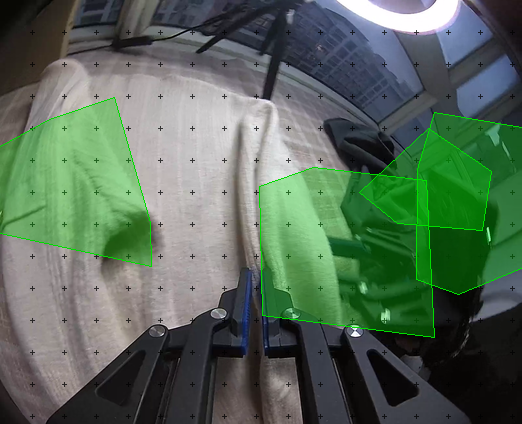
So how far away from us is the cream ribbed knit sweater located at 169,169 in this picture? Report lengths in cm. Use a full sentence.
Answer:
The image puts the cream ribbed knit sweater located at 169,169 at a depth of 13.8 cm.
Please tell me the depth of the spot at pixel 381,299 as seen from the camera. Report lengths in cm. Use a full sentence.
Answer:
The image puts the spot at pixel 381,299 at a depth of 14.3 cm.
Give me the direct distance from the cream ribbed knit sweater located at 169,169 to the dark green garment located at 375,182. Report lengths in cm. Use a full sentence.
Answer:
The segment joining the cream ribbed knit sweater located at 169,169 and the dark green garment located at 375,182 has a length of 26.1 cm.
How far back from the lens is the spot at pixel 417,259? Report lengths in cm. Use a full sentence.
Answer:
The distance between the lens and the spot at pixel 417,259 is 14.7 cm.
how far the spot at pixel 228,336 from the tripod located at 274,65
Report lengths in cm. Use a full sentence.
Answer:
The vector from the spot at pixel 228,336 to the tripod located at 274,65 has a length of 26.7 cm.
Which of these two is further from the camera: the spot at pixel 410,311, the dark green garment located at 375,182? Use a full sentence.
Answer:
In this photo, of the spot at pixel 410,311 and the dark green garment located at 375,182, the more distant one is the dark green garment located at 375,182.
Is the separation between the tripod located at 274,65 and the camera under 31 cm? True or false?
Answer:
True.
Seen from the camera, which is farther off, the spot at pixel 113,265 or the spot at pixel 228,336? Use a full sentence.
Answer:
Of the two, the spot at pixel 113,265 and the spot at pixel 228,336, the farther is the spot at pixel 113,265.
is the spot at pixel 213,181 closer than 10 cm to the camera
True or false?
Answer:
False.
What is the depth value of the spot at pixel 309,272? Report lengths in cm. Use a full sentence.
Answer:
Measured from the camera, the spot at pixel 309,272 is 13.0 cm away.
